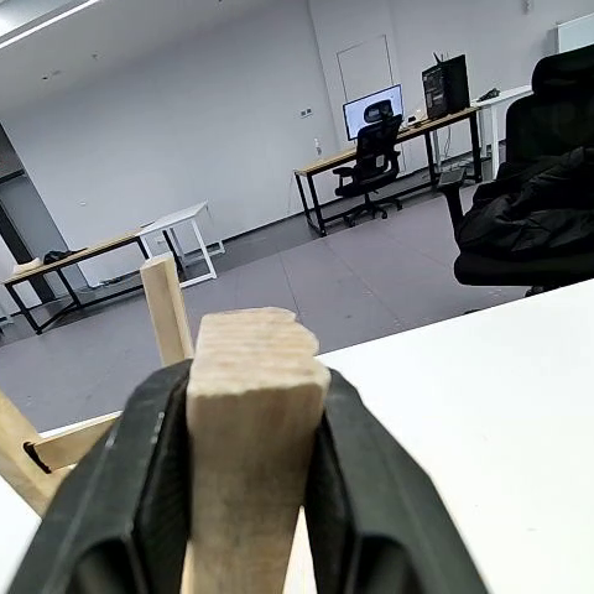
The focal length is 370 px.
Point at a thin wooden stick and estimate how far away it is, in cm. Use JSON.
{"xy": [256, 390], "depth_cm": 6.6}
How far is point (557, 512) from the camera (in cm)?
23.6
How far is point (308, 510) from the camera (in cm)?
7.8
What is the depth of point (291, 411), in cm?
6.8
